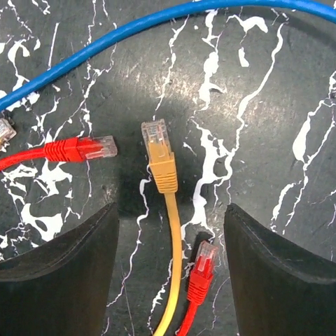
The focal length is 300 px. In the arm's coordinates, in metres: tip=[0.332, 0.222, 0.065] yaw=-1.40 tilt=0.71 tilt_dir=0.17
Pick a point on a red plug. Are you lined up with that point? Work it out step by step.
Red plug: pixel (80, 148)
Spot straight below the gripper: (160, 196)
Gap right in the picture ≈ -0.046 m
Gap up in the picture ≈ 0.026 m
Picture right, in the arm's axes = (cos(yaw), sin(yaw)) = (cos(-1.40), sin(-1.40)) = (0.170, -0.985)
Picture up, in the arm's axes = (-sin(yaw), cos(yaw)) = (0.985, 0.170)
Move = gap right × picture right + gap up × picture up = -0.046 × (0.170, -0.985) + 0.026 × (0.985, 0.170) = (0.018, 0.050) m
New position = tip + move = (0.332, 0.222) + (0.018, 0.050) = (0.350, 0.272) m
Distance to move = √(0.018² + 0.050²) = 0.053 m
Lined up (within 0.02 m)? 0.053 ≥ 0.02, so no
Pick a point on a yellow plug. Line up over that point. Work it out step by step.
Yellow plug: pixel (159, 151)
Spot straight below the gripper: (160, 196)
Gap right in the picture ≈ 0.000 m
Gap up in the picture ≈ 0.026 m
Picture right, in the arm's axes = (cos(yaw), sin(yaw)) = (cos(-1.40), sin(-1.40)) = (0.170, -0.985)
Picture up, in the arm's axes = (-sin(yaw), cos(yaw)) = (0.985, 0.170)
Move = gap right × picture right + gap up × picture up = 0.000 × (0.170, -0.985) + 0.026 × (0.985, 0.170) = (0.026, 0.004) m
New position = tip + move = (0.332, 0.222) + (0.026, 0.004) = (0.358, 0.226) m
Distance to move = √(0.026² + 0.004²) = 0.026 m
Lined up already (within 0.02 m)? 0.026 ≥ 0.02, so no
